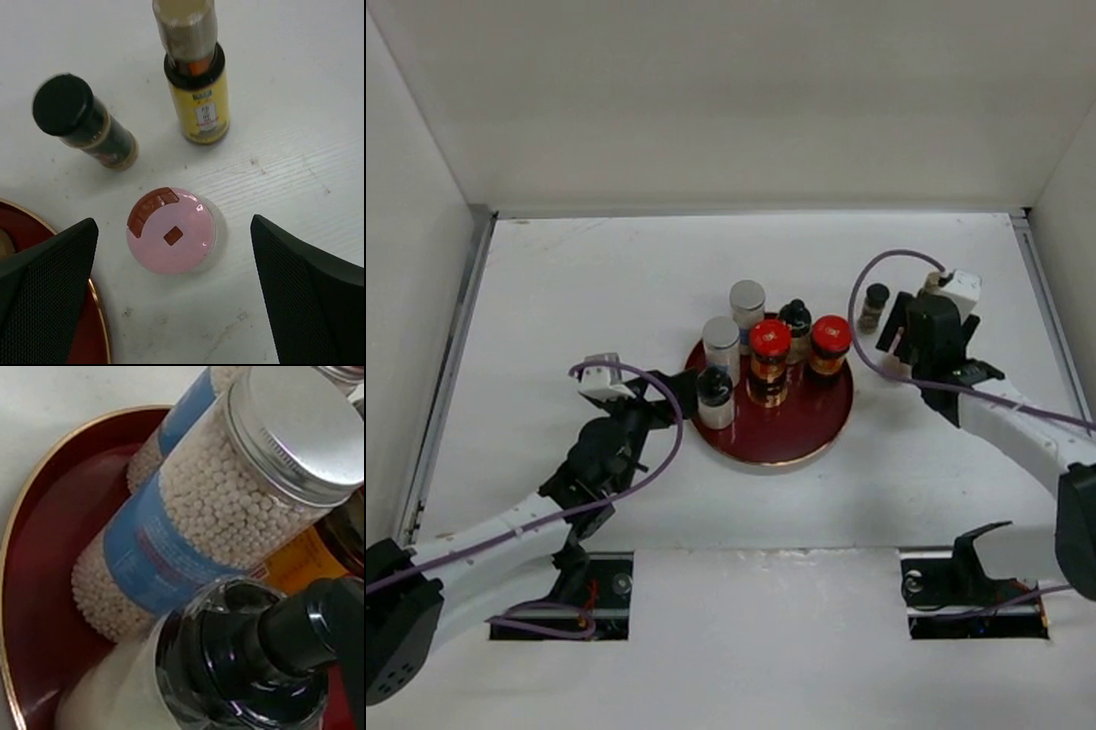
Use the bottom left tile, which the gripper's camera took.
Query: Depth of the black cap at [224, 667] from the viewer?
Result: roughly 19.3 cm
Query: What distance is the point at [42, 483] from the camera at?
Result: roughly 31.5 cm
Query: 20 cm — is the point at [131, 607] closer than that to the camera? (yes/no)
Result: no
Query: Estimate depth: the point at [160, 724].
Result: roughly 20.9 cm
Query: How far back from the lens is the point at [305, 525]?
Result: roughly 23.0 cm
Query: From the camera's point of view, is the point at [207, 530] or the point at [44, 491] farther away?
Result: the point at [44, 491]
Query: Any idea how far the black cap at [224, 667] is from the point at [42, 483]?
Result: roughly 16.3 cm
